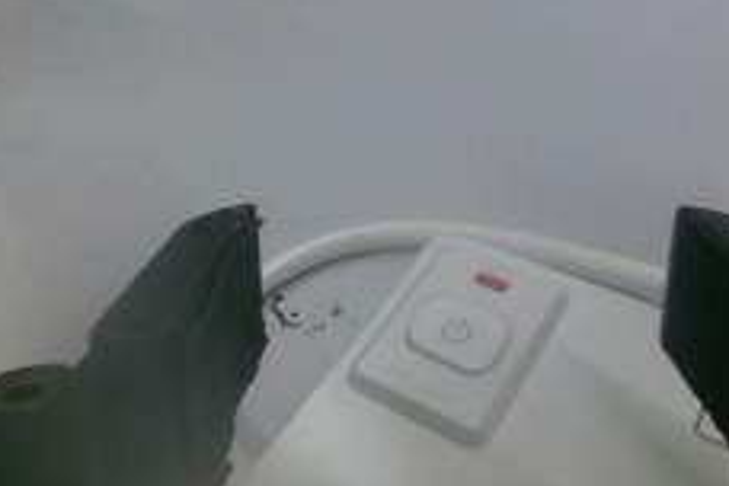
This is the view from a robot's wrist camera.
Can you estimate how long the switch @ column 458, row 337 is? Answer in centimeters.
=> The actual length of the switch @ column 458, row 337 is close to 1.9 centimeters.
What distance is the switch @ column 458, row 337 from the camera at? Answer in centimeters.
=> Looking through the camera, the switch @ column 458, row 337 is about 13.1 centimeters away.
